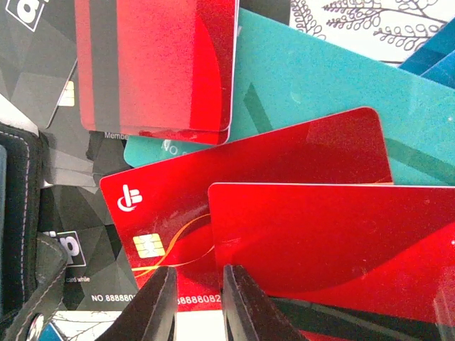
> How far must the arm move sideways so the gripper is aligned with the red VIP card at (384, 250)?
45 mm to the right, approximately.
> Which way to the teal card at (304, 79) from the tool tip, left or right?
The answer is right.
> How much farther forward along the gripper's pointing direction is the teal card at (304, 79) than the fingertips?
It's 7 mm.
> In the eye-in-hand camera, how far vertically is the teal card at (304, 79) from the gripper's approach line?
About 60 mm up.
